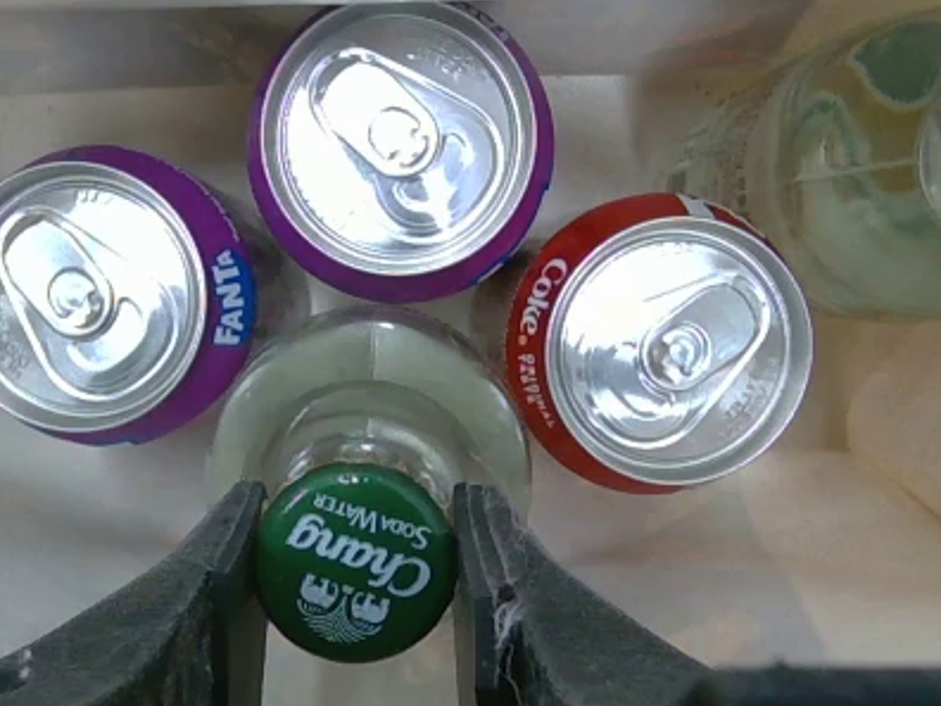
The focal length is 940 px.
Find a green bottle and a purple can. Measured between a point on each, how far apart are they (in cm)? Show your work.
Green bottle: at (923, 165), depth ≈ 17.3 cm
Purple can: at (400, 120), depth ≈ 18.5 cm
Gap across the image ≈ 9.8 cm
Depth gap = 18.5 - 17.3 = 1.2 cm
Total distance = sqrt(gap across the image^2 + depth gap^2) = sqrt(9.8^2 + 1.2^2) = 9.9 cm
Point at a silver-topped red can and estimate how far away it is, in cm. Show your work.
Pixel: (649, 333)
Edge pixels: (573, 223), (739, 467)
Apparent size = sqrt((739 - 573)^2 + (467 - 223)^2) = 295 px
Actual size ≈ 6.2 cm
Distance = focal length * actual size / apparent size = 940 * 6.2 / 295 = 19.8 cm
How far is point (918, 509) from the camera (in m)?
0.237
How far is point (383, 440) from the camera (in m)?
0.139
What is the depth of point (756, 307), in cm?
18.8
